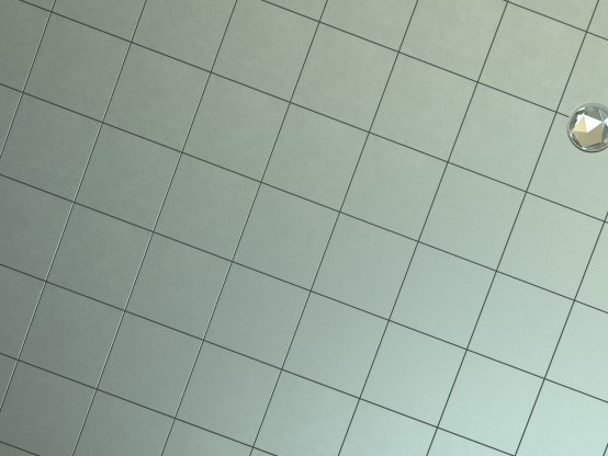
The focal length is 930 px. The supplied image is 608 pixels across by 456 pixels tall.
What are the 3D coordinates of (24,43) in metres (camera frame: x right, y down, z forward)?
(-1.06, -0.67, 3.88)

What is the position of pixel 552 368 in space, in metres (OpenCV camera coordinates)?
(0.96, 0.53, 3.54)

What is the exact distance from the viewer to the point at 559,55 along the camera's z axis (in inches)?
148

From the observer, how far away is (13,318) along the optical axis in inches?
145

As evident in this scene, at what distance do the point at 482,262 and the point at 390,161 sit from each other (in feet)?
1.72

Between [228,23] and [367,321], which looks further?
[228,23]

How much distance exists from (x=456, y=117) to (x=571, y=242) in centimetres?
65

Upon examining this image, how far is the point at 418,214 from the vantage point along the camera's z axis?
12.1 ft

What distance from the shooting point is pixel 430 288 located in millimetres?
3624

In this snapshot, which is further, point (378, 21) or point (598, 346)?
point (378, 21)

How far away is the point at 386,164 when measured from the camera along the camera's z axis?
3.72 meters

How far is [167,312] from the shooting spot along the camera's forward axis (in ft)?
12.0

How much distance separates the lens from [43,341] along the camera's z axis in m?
3.67

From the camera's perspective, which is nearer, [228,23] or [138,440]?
[138,440]

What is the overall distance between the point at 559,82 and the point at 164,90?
1.51m

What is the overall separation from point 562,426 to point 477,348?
451mm

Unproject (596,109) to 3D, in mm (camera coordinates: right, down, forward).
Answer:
(1124, -445, 3718)

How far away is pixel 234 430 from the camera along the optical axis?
3.56 m

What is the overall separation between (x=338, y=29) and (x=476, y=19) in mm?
529

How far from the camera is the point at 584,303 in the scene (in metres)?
3.58

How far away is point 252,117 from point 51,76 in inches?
30.9
